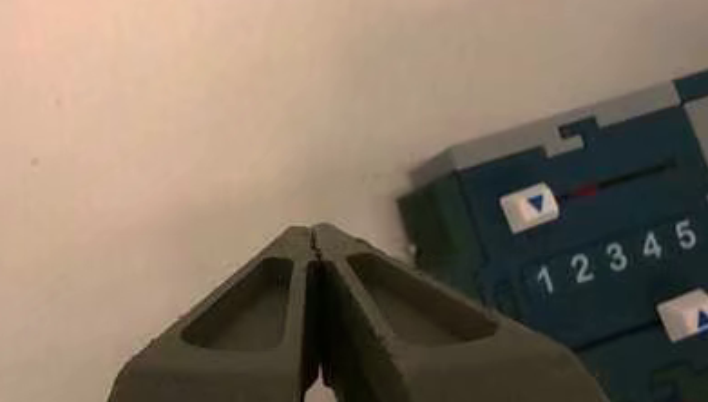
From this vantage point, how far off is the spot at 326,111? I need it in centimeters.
It's about 40.6 centimeters away.
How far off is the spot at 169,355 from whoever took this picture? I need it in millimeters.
The camera is 88 millimeters from the spot at 169,355.
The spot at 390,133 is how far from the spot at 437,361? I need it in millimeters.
Straight line: 324 millimeters.
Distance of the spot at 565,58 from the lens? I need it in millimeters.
I'd estimate 427 millimeters.
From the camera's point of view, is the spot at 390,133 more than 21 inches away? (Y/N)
N
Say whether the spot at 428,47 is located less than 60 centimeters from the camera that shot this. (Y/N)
Y
